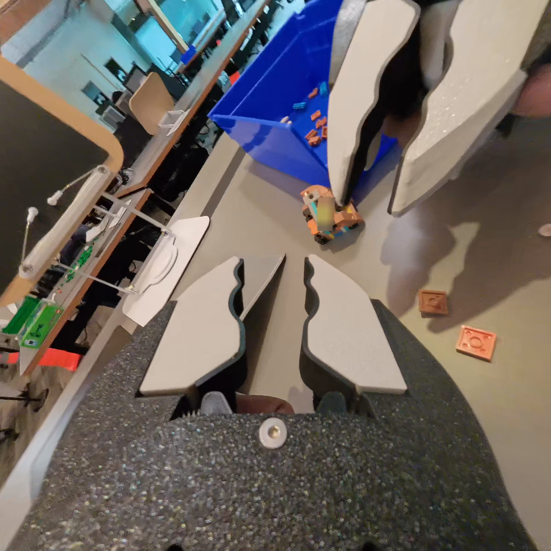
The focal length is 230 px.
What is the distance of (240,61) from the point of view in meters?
2.001

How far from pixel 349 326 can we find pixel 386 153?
0.833 ft

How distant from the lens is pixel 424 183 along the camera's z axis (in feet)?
0.306

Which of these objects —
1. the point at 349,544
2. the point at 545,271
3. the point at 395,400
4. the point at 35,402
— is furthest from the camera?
the point at 35,402

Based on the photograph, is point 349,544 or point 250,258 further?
point 250,258

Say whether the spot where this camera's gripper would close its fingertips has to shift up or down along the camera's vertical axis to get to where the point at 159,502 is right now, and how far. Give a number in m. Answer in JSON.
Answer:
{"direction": "down", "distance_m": 0.049}

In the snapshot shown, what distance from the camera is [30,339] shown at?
119.8 centimetres

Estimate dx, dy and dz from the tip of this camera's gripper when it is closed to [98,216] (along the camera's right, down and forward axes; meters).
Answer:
(-1.378, -0.450, 1.654)

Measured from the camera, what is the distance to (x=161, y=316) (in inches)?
3.37

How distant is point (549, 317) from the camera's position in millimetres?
129

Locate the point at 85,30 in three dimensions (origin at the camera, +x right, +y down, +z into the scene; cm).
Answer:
(-404.2, -520.5, 490.7)

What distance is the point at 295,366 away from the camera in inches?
7.97

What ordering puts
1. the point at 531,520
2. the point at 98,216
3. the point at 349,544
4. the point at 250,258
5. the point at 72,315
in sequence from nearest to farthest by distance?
the point at 349,544, the point at 531,520, the point at 250,258, the point at 72,315, the point at 98,216

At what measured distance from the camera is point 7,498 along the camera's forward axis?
1.251 feet

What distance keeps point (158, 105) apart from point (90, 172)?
1720 millimetres

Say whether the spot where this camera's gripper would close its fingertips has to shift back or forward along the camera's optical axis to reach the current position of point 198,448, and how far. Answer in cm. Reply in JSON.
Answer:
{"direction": "back", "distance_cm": 9.7}

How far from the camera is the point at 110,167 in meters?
0.414

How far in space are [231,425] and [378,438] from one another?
3.2cm

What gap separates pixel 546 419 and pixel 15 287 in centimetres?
57.0

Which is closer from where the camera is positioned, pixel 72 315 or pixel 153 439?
pixel 153 439

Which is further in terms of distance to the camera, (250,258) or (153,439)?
(250,258)

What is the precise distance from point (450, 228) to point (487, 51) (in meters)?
0.126

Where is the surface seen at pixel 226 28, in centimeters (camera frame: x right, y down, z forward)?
(-93.5, -474.3, 444.5)

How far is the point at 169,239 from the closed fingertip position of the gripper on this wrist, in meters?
0.428

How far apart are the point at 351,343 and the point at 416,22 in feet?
0.439

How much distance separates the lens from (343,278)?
10.6 centimetres

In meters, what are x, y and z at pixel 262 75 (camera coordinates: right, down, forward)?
(-0.022, -0.335, 0.387)
